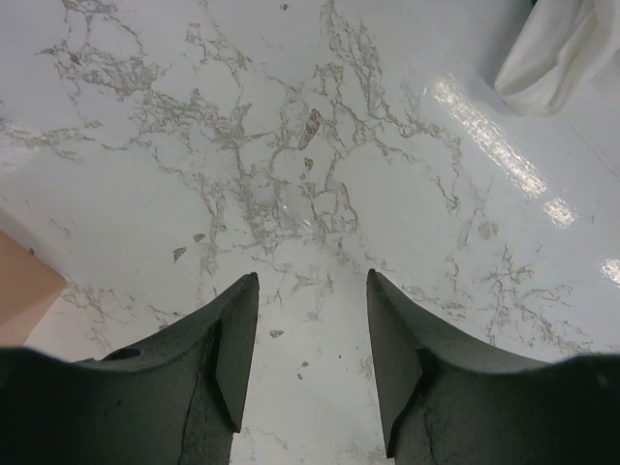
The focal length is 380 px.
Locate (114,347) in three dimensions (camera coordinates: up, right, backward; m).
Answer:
(-0.089, -0.157, -0.294)

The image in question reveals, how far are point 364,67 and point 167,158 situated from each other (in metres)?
0.139

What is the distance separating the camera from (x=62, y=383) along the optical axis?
39mm

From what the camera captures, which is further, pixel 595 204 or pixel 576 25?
pixel 595 204

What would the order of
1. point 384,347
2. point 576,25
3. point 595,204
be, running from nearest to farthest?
1. point 384,347
2. point 576,25
3. point 595,204

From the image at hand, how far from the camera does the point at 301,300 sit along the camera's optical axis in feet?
0.900

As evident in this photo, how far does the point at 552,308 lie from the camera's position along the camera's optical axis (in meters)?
0.266

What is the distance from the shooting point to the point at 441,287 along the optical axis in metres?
0.266

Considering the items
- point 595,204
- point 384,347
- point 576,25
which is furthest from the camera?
point 595,204

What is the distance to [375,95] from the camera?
0.233m

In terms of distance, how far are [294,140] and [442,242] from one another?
4.69 inches

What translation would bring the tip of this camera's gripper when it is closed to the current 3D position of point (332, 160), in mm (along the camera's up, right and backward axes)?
(66, 13, -96)

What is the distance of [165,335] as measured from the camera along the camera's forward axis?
3.41 inches

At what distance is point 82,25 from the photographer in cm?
23.0

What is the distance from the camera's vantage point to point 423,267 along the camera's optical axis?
0.262 meters

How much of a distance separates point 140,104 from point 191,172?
2.08 inches

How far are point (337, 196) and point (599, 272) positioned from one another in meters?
0.187

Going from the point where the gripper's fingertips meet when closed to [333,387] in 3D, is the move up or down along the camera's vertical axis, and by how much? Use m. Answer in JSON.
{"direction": "down", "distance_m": 0.101}

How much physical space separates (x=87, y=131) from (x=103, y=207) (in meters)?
0.052

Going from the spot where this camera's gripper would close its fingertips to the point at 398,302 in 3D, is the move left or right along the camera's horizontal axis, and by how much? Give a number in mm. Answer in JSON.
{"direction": "right", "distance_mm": 25}

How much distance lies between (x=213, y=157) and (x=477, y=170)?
0.559ft

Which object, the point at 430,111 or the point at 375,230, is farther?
the point at 375,230

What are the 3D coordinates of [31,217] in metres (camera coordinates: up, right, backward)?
(0.012, -0.202, -0.267)

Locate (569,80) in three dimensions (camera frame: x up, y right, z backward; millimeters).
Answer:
(90, 150, -222)

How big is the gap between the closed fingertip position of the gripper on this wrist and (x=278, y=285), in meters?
0.127

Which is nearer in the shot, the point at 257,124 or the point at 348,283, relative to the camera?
the point at 257,124

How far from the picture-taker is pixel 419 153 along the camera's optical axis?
9.49 inches
